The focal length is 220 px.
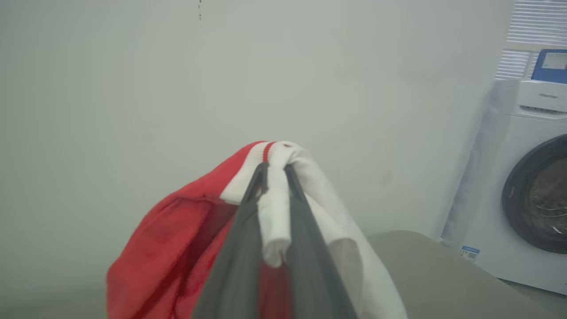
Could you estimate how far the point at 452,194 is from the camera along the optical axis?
910 millimetres

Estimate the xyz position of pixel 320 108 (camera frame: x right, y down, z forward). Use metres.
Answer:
(0.104, -0.118, 0.582)

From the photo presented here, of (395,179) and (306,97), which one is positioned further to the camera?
(395,179)

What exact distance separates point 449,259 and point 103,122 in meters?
0.850

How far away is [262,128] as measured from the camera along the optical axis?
1.751ft

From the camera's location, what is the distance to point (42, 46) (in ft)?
1.136

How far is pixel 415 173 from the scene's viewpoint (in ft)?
2.627

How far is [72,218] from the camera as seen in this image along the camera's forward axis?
1.412ft

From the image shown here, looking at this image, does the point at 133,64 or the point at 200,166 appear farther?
the point at 200,166

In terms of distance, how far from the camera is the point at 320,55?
54.1 cm

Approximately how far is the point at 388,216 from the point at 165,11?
89.8 cm

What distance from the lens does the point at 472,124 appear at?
0.748 meters

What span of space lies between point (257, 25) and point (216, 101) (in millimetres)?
186

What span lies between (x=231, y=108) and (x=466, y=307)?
622 mm

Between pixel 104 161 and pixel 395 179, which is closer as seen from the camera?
pixel 104 161

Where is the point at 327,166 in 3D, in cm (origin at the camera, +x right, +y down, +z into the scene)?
(13.5, 4.1, 64.2)

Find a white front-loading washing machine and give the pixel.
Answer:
(522, 177)

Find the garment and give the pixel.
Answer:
(168, 248)

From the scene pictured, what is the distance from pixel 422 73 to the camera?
0.670 metres
